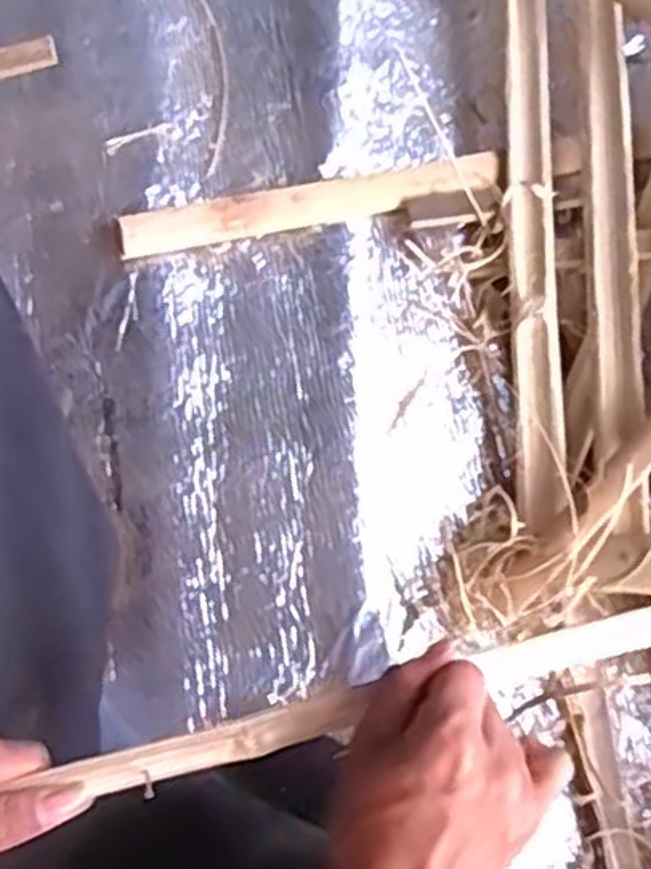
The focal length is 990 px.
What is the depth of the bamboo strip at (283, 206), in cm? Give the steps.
Opposite edges: (119, 239), (498, 172)
Physical size: about 25.1 cm
Size in the image = sqrt((498 - 119)^2 + (239 - 172)^2) = 385 px
Depth = focal length * physical size / size in the image = 990 * 25.1 / 385 = 64.5 cm
